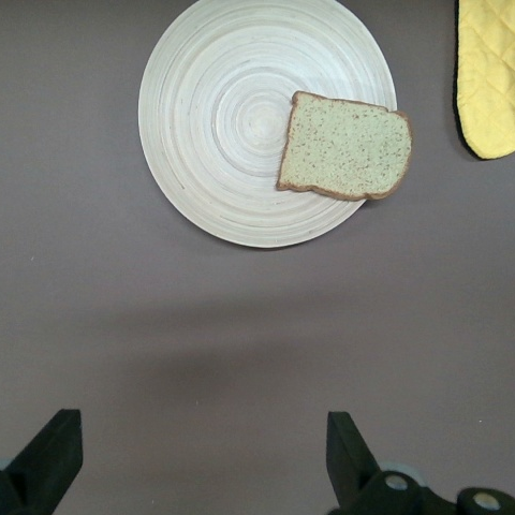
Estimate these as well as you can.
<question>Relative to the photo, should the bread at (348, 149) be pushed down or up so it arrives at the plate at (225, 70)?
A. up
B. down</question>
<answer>A.</answer>
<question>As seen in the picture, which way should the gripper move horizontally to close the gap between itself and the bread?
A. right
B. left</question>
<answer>A.</answer>
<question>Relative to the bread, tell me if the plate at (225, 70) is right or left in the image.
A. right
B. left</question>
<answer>B.</answer>
